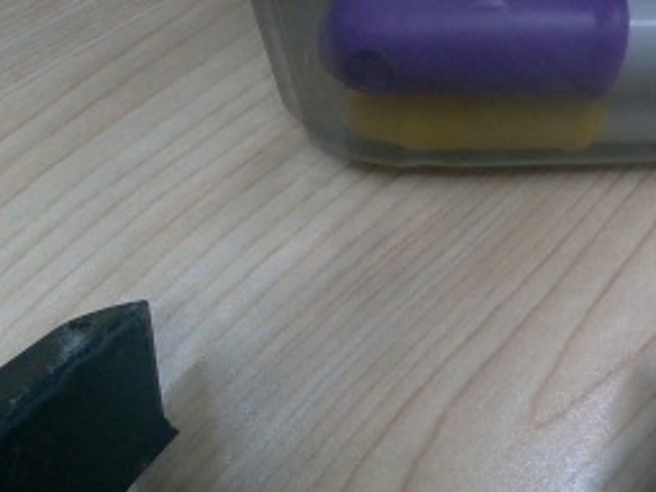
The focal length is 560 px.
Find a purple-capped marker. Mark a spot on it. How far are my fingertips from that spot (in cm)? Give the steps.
Where the fingertips would meet: pixel (426, 344), depth ~ 11.4 cm
Purple-capped marker: pixel (401, 44), depth ~ 8.6 cm
Ahead = object depth - fingertip depth = 8.6 - 11.4 = -2.8 cm
Right of the fingertips ~ -0.6 cm
Down from the fingertips ~ -4.8 cm
Distance = sqrt(ahead**2 + right**2 + down**2) = sqrt((-2.8)**2 + (-0.6)**2 + (-4.8)**2) = 5.6 cm
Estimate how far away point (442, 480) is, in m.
0.094
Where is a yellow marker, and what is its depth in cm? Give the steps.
Location: (413, 121)
Edges: (351, 120), (600, 126)
Size in the image = sqrt((600 - 351)**2 + (126 - 120)**2) = 249 px
Actual size ~ 4.8 cm
Distance from the camera = focal length * actual size / size in the image = 560 * 4.8 / 249 = 10.8 cm
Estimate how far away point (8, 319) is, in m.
0.105
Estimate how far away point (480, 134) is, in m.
0.107
